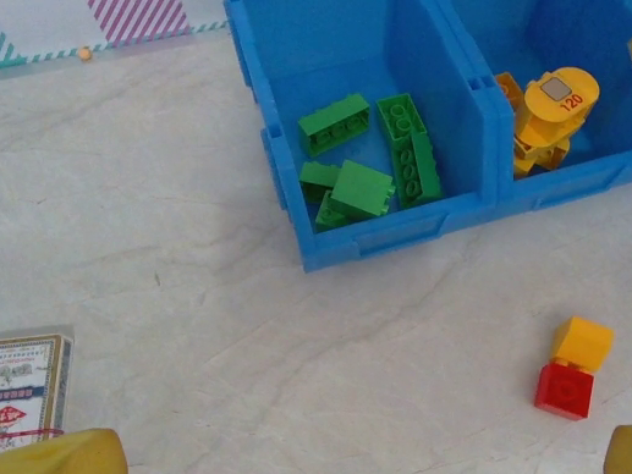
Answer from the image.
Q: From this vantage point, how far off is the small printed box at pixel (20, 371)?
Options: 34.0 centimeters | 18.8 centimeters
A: 34.0 centimeters
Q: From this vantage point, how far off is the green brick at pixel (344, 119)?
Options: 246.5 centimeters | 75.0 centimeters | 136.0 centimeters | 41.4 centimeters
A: 41.4 centimeters
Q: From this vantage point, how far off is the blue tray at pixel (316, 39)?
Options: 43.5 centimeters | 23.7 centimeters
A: 43.5 centimeters
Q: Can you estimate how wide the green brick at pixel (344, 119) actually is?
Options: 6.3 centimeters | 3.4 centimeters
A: 3.4 centimeters
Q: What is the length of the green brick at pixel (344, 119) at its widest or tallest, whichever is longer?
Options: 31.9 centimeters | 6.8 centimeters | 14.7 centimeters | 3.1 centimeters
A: 6.8 centimeters
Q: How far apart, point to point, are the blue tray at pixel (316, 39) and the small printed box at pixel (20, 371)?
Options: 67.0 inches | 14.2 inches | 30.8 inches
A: 14.2 inches
